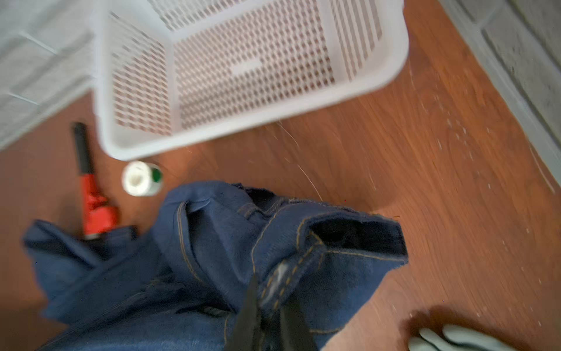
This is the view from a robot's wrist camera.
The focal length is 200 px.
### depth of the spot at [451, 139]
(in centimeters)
Roughly 24.7 cm

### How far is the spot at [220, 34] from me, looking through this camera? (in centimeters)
Roughly 33.6 cm

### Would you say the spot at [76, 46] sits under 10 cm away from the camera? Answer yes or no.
No

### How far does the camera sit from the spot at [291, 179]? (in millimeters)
Roughly 289 mm

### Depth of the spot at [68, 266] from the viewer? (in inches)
Roughly 11.2 in

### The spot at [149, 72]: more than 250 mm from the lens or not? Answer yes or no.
Yes

